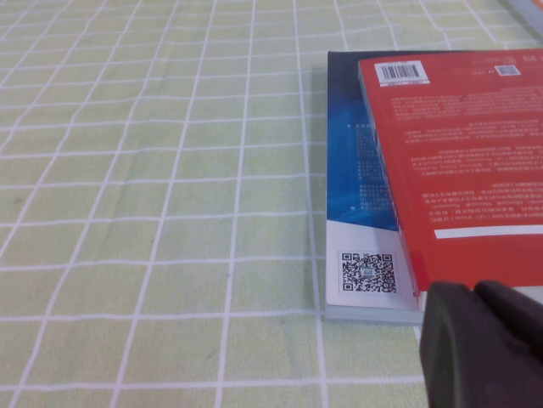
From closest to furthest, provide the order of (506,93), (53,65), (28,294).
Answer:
(28,294)
(506,93)
(53,65)

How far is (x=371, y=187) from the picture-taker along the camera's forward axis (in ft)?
1.053

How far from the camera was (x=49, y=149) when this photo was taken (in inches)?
16.96

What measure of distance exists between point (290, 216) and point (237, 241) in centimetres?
3.9

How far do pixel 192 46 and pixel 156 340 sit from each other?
371mm

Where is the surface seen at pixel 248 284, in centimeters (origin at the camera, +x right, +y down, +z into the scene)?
(-1.5, 4.3, 29.8)

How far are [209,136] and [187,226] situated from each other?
0.106m

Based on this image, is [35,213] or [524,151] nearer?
[524,151]

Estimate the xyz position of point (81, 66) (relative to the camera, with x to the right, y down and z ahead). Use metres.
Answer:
(-0.202, -0.149, 0.545)

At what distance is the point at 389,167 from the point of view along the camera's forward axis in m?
0.316

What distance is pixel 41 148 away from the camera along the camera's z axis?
1.422ft

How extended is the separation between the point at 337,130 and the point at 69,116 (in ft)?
0.819

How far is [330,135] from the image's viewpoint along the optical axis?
370 mm

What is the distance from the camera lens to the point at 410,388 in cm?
23.8

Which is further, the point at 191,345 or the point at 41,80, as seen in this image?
the point at 41,80

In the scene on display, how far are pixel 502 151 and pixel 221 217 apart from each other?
0.594 ft

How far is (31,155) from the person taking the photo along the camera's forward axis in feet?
1.401

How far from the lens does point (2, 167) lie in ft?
1.376

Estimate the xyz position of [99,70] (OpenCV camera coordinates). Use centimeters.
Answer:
(-17.7, -14.1, 53.1)

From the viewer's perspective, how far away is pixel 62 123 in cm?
46.0

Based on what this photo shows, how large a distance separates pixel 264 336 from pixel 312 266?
5.4 centimetres

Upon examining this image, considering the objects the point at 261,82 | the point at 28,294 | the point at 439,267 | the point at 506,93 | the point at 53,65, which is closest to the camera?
the point at 439,267
